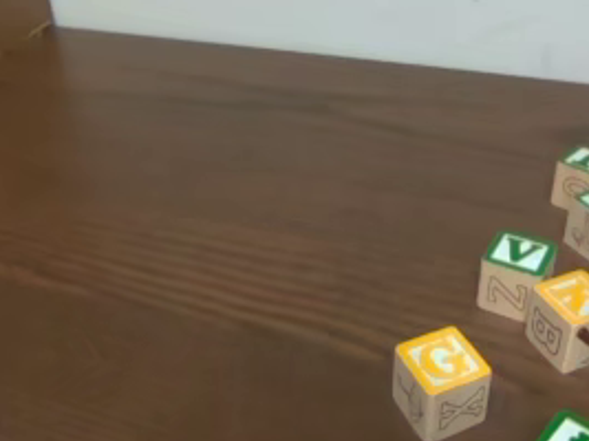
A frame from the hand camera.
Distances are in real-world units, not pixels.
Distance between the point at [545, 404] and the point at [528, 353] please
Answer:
3.0 centimeters
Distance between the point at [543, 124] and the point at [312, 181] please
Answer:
18.5 centimeters
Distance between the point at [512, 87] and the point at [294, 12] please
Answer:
20.6 centimeters
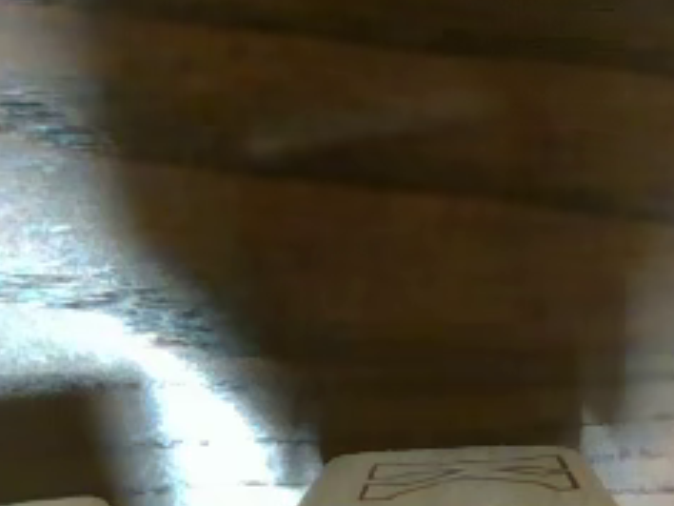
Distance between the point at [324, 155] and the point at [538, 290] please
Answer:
2.7 centimeters
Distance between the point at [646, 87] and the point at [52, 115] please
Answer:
5.5 centimeters
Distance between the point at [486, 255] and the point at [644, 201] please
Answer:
1.7 centimeters
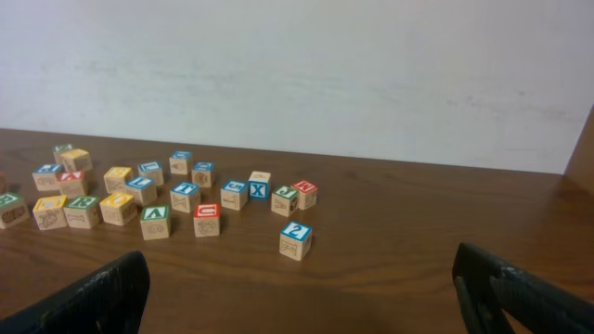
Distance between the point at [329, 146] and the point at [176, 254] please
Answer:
37.9 centimeters
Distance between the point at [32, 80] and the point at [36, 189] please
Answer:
28.7 centimeters
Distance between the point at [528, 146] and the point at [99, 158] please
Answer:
84.4 centimeters
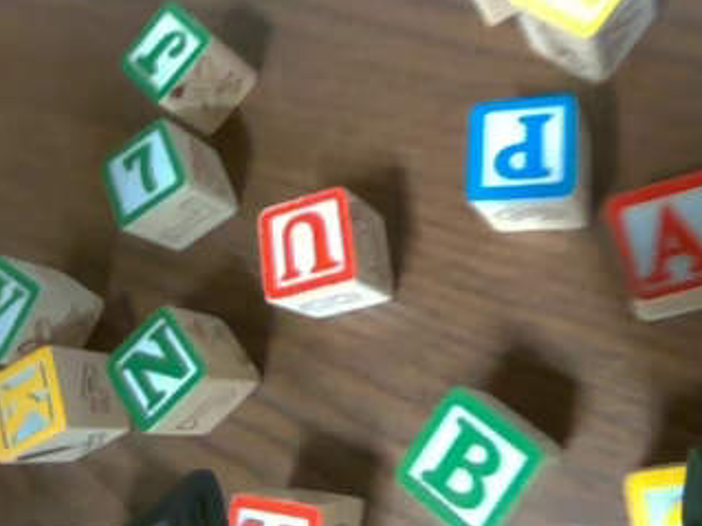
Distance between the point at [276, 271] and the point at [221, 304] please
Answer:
5.0 centimeters
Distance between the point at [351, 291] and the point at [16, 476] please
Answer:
15.8 centimeters
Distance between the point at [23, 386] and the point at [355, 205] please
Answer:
12.8 centimeters
